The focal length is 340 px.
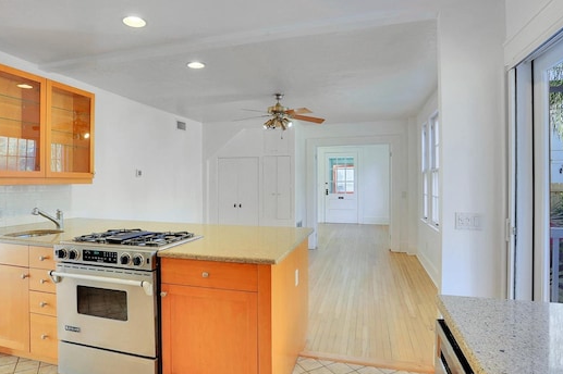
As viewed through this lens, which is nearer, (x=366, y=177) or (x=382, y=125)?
(x=382, y=125)

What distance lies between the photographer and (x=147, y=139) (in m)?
4.59

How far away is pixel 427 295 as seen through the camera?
3916 mm

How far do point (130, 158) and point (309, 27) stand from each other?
290 centimetres

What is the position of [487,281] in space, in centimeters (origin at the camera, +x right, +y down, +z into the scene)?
(123, 56, 214)

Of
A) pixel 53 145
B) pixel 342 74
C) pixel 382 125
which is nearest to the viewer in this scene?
pixel 53 145

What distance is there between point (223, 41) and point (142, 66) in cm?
96

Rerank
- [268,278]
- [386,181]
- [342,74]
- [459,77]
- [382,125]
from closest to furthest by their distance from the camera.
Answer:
[268,278] → [459,77] → [342,74] → [382,125] → [386,181]

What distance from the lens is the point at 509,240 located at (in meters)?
2.06

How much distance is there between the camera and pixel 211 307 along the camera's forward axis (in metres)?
1.89

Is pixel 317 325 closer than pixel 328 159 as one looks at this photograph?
Yes

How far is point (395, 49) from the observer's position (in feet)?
9.00

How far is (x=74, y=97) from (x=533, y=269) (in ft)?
12.2

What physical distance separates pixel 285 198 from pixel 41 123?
405cm

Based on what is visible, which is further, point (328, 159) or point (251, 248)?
point (328, 159)

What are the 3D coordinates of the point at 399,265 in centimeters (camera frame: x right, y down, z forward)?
(173, 117, 523)

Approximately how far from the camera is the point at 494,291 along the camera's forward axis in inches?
84.3

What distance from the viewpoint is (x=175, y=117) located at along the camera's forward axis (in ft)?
17.4

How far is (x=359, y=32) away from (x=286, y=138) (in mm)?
3741

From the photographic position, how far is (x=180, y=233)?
2444 mm

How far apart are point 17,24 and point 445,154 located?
9.77 ft

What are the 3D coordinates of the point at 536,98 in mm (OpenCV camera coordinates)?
(1406, -494, 1974)

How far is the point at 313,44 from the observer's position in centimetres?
260
